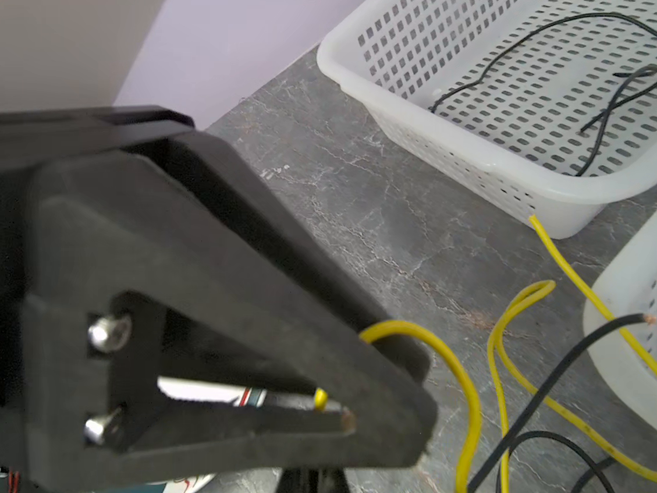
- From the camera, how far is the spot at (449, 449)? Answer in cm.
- Maybe 25 cm.
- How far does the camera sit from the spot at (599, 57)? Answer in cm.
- Looks like 36 cm.
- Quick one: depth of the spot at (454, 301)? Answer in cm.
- It's 30 cm away.
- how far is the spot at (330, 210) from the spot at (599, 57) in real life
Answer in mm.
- The distance is about 269 mm.
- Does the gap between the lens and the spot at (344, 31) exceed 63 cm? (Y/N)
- N.
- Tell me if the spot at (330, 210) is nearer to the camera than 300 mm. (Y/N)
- N.
